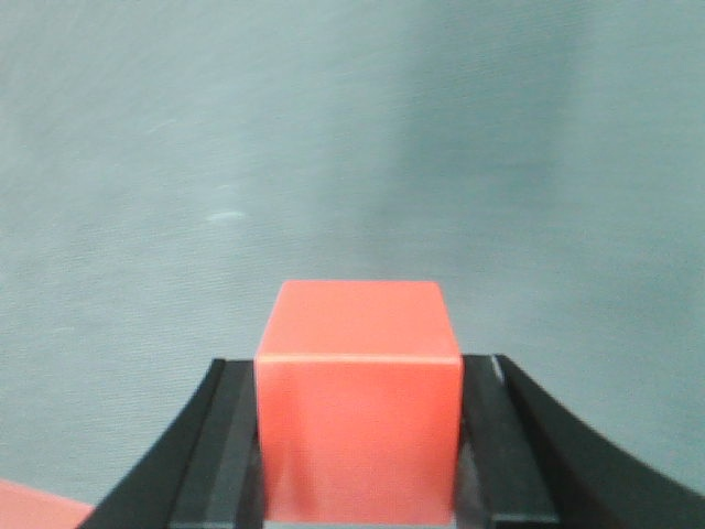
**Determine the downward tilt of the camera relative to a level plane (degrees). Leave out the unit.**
81

